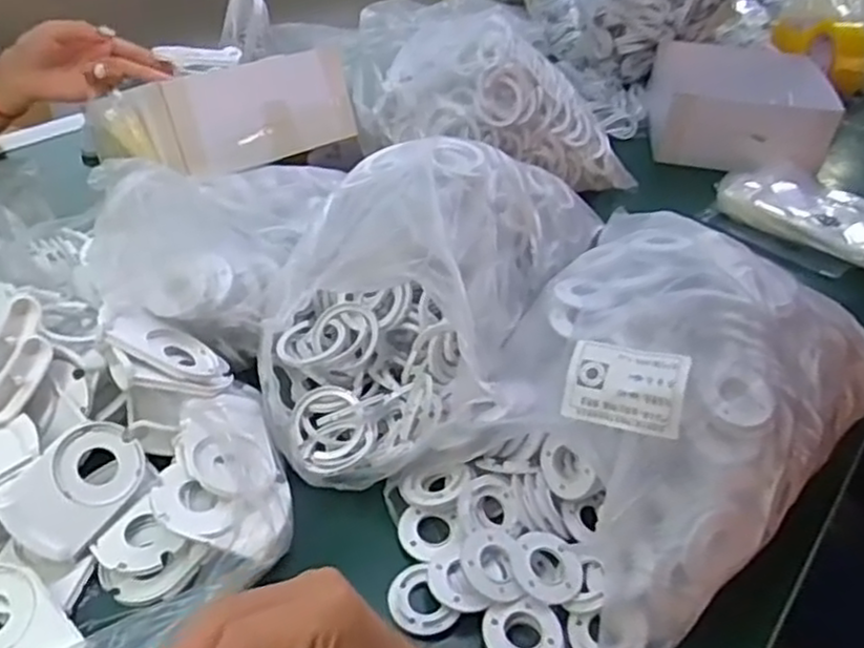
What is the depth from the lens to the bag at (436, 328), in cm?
55.5
